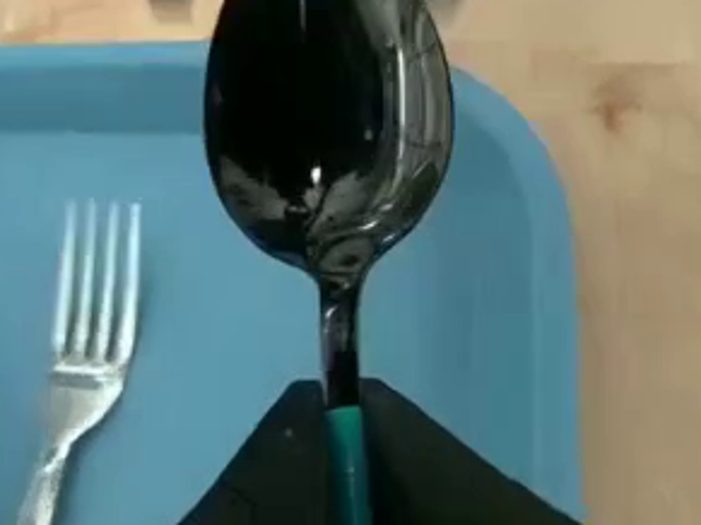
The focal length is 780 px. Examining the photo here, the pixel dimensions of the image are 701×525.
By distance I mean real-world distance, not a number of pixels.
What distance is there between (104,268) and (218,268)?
3.4 cm

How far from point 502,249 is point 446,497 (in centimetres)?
13.8

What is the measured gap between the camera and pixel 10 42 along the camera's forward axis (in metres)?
0.28

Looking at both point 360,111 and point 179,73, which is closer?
point 360,111

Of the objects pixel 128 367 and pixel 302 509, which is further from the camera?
pixel 128 367

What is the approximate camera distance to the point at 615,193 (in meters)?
0.23

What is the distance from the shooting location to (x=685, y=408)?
19.5 centimetres

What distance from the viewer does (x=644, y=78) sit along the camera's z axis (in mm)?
243

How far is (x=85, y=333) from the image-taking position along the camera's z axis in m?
0.21

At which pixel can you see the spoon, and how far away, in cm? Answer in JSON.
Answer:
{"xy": [328, 111], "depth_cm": 10.8}

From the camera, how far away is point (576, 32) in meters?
0.25

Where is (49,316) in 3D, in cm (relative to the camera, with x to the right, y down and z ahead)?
(-8.7, 1.6, 21.6)

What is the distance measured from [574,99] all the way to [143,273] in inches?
5.40

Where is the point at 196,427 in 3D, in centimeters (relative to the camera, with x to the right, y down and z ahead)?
(-4.0, 4.3, 19.9)

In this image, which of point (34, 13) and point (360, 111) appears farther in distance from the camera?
point (34, 13)

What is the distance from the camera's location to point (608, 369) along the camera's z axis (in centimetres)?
20.1

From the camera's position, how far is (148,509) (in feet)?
0.62

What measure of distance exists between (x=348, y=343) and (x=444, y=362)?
0.10 m
